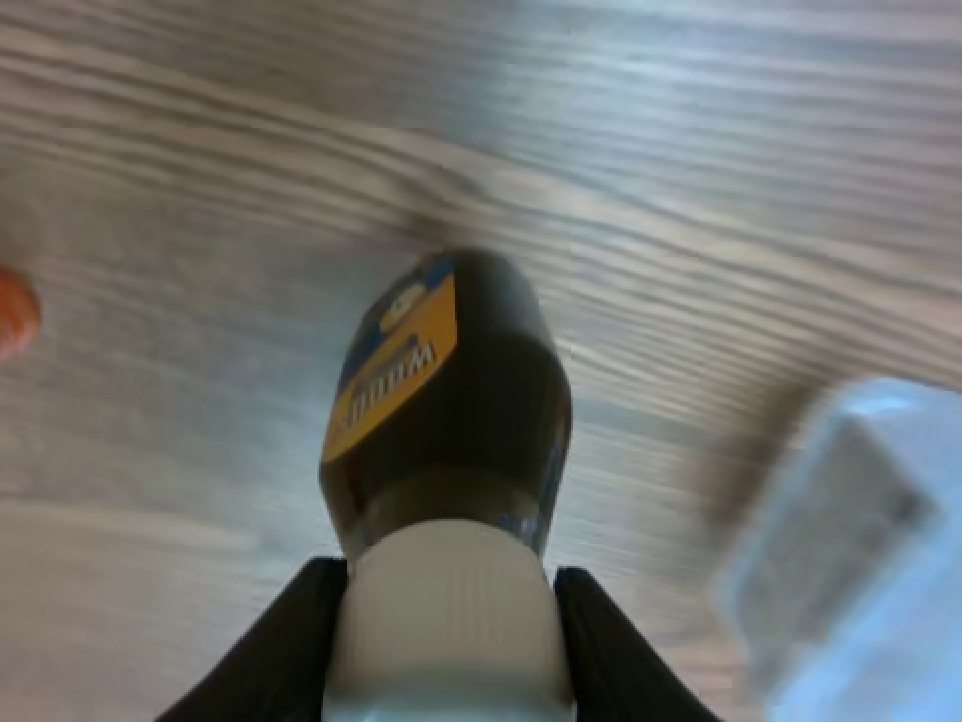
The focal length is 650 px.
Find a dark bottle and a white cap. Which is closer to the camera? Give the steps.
Dark bottle: pixel (449, 430), depth ≈ 10.9 cm
White cap: pixel (449, 608), depth ≈ 7.5 cm
Comparison: 7.5 < 10.9
Closer: white cap
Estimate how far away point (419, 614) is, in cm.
7.4
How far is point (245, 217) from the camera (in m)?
0.199
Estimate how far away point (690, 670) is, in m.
0.279
